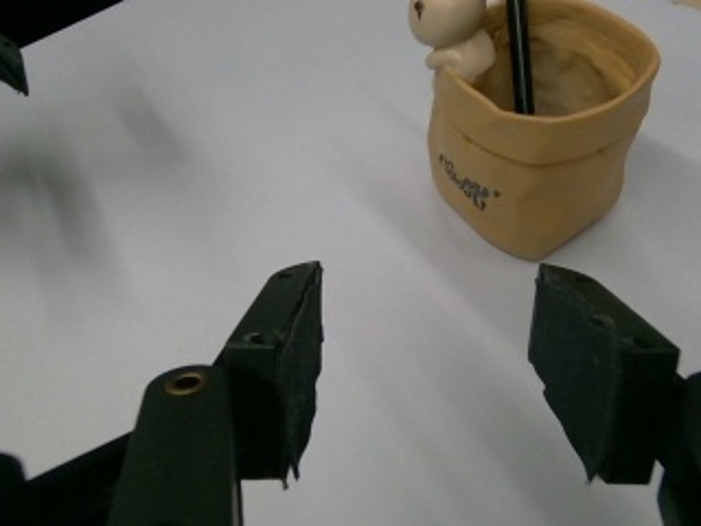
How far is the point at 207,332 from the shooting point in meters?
0.222

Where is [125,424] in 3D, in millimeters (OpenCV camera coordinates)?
(-95, 68, 206)

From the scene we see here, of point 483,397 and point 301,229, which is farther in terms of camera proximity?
point 301,229

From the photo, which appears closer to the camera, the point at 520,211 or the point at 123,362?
the point at 520,211

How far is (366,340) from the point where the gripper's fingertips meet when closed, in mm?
89

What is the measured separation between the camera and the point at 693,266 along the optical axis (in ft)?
0.581

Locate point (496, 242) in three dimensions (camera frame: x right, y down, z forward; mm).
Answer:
(62, -9, 198)

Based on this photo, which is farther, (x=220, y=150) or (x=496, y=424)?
(x=220, y=150)

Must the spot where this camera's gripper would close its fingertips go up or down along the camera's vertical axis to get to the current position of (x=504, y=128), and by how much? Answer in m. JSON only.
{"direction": "up", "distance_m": 0.052}

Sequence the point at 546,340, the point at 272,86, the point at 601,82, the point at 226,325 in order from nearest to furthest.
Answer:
the point at 546,340, the point at 601,82, the point at 226,325, the point at 272,86

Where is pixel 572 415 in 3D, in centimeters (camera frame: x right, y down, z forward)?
(3.9, 2.7, 8.1)

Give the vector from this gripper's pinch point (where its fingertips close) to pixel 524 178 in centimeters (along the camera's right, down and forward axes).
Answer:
(4.5, -3.8, 5.0)

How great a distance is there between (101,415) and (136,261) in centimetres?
8.3

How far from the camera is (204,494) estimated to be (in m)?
0.051

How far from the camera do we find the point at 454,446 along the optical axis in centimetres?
16.5

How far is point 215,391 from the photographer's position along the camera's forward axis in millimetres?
68

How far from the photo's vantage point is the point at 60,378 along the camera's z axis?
22.9 cm

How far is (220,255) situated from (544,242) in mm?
156

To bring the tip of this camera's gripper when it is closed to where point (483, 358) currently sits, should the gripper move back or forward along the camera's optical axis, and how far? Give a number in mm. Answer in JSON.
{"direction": "forward", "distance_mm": 68}

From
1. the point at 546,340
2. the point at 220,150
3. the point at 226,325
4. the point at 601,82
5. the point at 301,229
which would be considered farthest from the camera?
the point at 220,150

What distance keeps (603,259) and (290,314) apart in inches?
6.20

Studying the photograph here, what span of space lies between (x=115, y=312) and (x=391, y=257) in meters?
0.141

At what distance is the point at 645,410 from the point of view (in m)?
0.068

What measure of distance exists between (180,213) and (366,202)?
0.356ft

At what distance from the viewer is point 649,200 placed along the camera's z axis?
7.86 inches

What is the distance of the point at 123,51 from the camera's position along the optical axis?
0.409 m

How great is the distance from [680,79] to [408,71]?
0.150 metres
